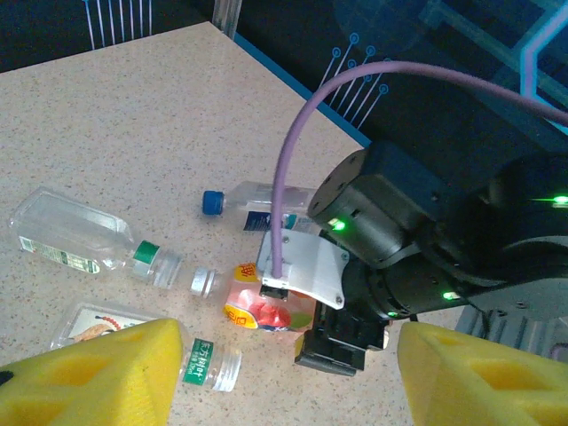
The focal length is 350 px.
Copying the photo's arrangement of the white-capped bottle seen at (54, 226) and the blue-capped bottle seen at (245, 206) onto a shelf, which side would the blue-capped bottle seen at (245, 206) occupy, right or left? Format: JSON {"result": "right"}
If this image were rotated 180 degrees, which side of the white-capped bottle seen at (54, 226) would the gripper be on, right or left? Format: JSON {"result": "left"}
